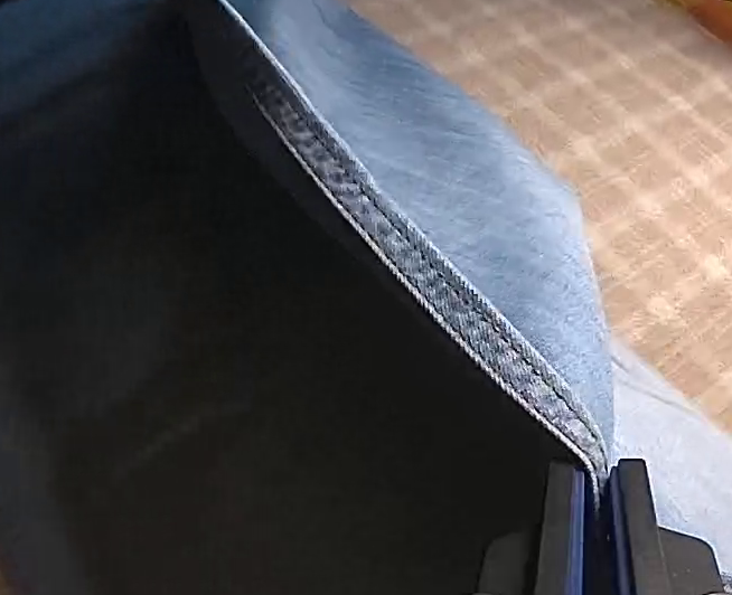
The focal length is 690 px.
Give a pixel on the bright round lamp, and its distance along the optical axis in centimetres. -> Bright round lamp not visible.
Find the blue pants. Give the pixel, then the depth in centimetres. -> (x=397, y=148), 19.4 cm
